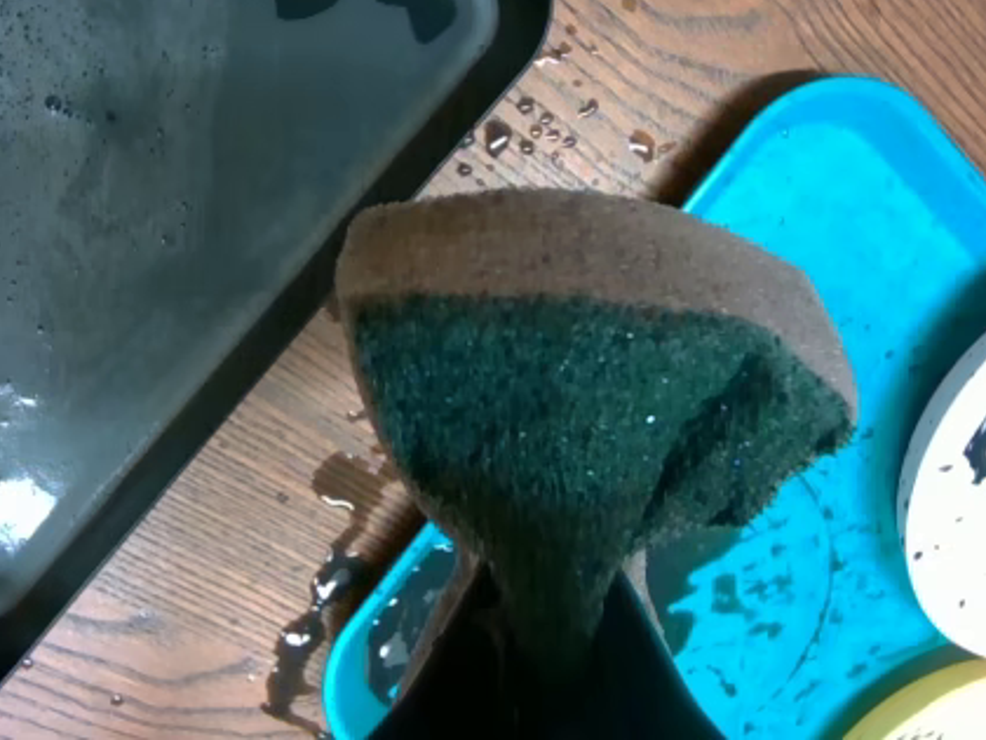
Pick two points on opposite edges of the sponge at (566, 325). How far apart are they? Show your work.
Actual size ~ 4.1 cm
Endpoints: (477, 195), (703, 524)
Size in pixels = sqrt((703 - 477)**2 + (524 - 195)**2) = 399 px
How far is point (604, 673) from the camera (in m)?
0.067
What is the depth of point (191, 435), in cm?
22.1
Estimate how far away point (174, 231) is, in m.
0.220
